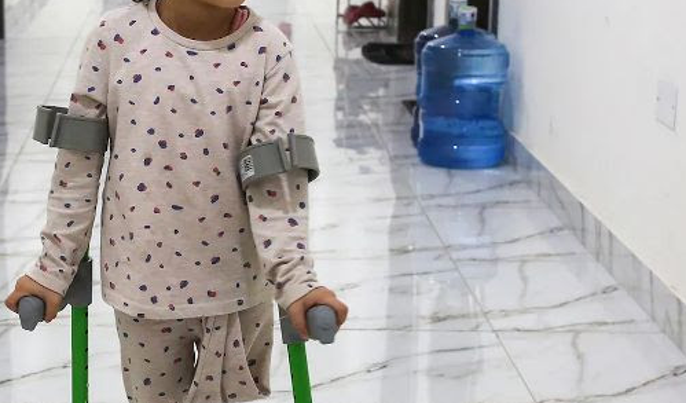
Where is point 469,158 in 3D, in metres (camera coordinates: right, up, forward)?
(0.44, 0.15, 5.55)

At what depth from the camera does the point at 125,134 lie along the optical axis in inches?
79.9

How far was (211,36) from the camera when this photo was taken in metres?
2.03

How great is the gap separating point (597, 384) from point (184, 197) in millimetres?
1639

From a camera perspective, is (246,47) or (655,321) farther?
(655,321)

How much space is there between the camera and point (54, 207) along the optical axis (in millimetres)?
2076

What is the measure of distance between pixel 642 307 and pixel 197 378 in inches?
81.1

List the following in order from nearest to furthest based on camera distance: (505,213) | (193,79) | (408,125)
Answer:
(193,79)
(505,213)
(408,125)

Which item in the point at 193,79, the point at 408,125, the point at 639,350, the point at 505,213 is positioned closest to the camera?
the point at 193,79

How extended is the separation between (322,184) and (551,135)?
0.75 m

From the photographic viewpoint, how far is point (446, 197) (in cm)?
512

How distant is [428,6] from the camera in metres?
7.99

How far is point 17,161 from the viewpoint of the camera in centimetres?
540

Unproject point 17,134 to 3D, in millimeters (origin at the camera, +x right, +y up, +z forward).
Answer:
(-1225, 255, 5887)

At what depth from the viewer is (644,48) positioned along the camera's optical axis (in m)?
4.12

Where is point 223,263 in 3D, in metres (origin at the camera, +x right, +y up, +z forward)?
(-0.16, -0.08, 2.06)

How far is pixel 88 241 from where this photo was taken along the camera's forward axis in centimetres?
206

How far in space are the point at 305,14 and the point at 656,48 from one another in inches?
224

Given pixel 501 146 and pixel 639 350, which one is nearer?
pixel 639 350

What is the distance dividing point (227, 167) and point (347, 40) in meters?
6.58

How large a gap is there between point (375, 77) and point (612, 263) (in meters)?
3.32

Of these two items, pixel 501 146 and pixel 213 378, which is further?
pixel 501 146

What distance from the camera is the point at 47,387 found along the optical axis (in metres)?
3.25
